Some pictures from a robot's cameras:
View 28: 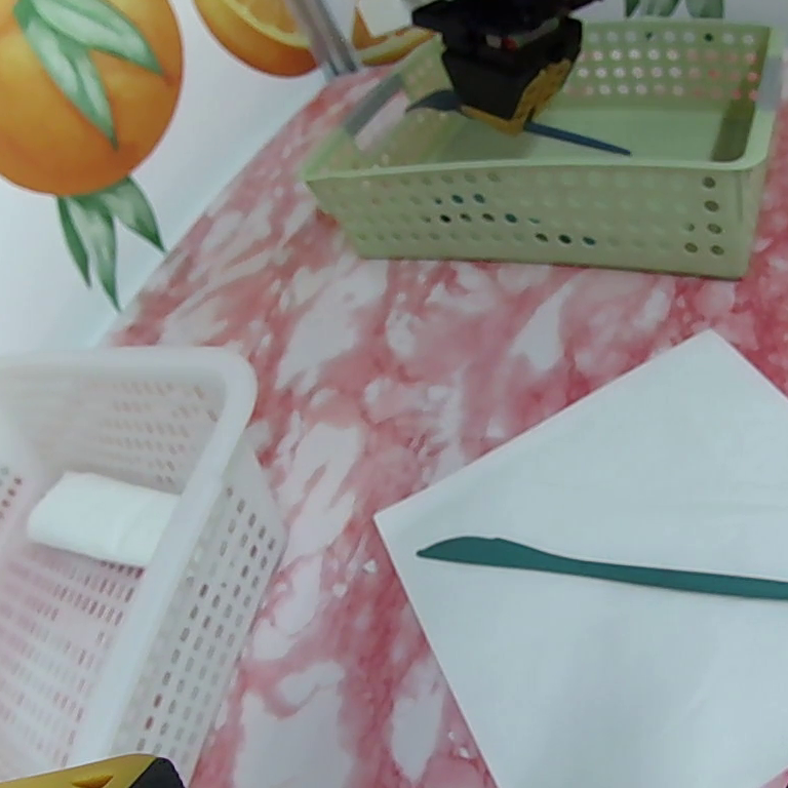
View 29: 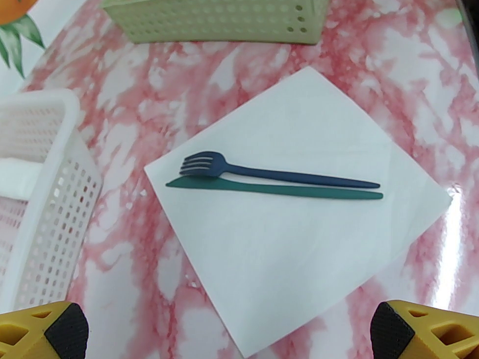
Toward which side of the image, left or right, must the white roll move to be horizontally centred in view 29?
right
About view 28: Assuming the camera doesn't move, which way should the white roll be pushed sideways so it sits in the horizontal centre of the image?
right
